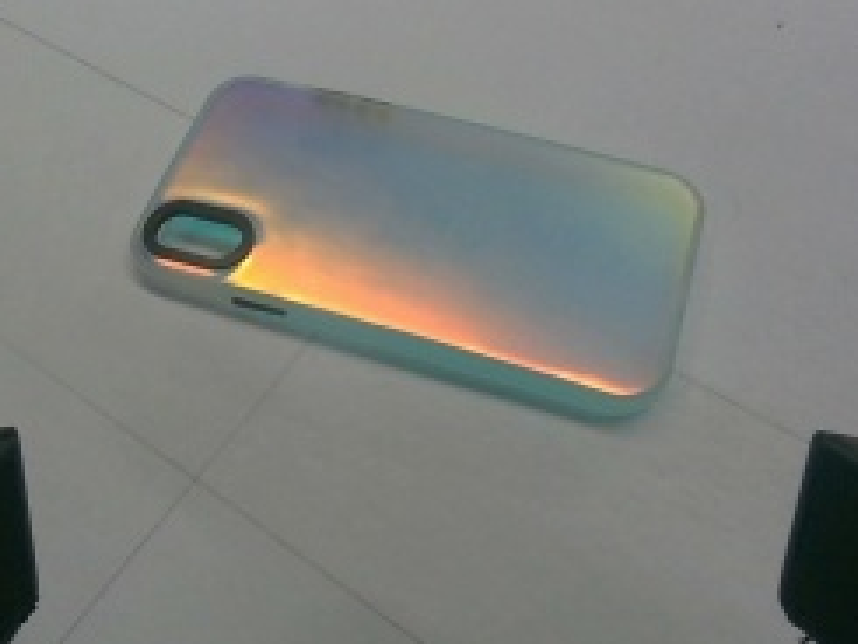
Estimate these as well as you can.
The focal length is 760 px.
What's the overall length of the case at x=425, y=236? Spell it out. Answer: fifteen centimetres
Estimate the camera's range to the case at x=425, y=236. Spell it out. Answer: twenty-one centimetres
